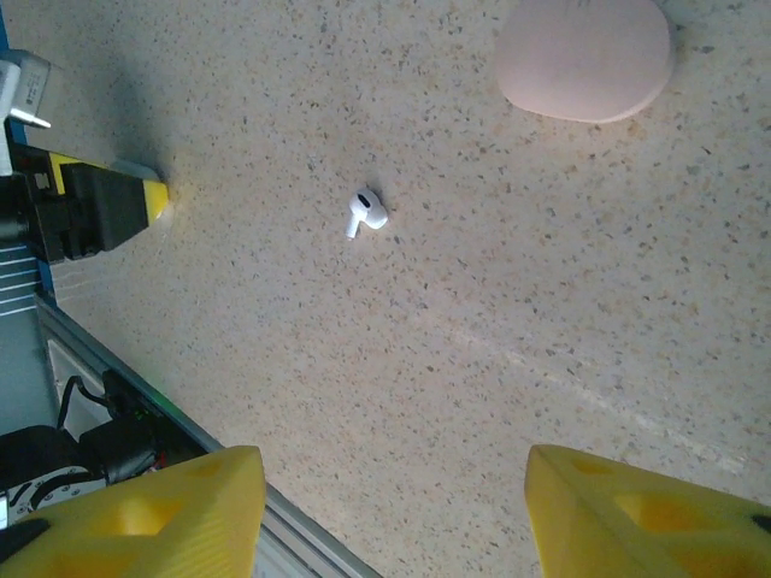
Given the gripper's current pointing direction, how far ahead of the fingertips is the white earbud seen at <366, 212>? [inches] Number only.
6.8
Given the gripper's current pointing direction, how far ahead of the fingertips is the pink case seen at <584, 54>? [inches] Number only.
4.3
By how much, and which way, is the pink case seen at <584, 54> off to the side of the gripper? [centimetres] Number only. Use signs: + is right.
6.5
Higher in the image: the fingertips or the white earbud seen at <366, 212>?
the white earbud seen at <366, 212>
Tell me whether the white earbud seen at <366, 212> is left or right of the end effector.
left
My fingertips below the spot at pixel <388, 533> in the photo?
no
